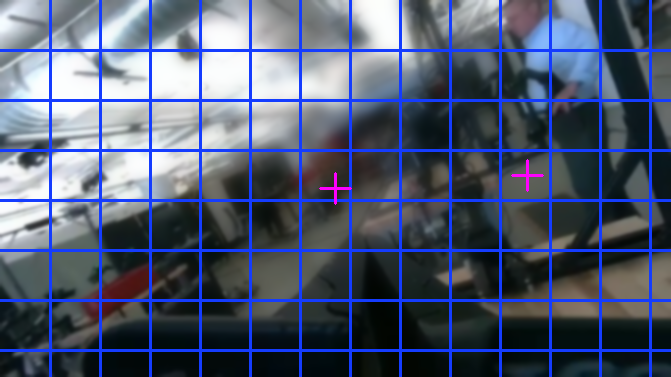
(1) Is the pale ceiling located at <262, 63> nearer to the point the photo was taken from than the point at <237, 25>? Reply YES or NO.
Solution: NO
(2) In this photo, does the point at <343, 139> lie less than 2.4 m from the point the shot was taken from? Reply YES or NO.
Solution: NO
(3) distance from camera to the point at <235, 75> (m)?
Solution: 4.69 m
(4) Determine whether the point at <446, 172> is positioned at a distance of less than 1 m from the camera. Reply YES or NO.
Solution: YES
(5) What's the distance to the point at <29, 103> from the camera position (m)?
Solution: 2.93 m
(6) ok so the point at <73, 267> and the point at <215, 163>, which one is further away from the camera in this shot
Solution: the point at <215, 163>
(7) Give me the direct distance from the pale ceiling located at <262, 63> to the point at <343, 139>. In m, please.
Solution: 1.58 m
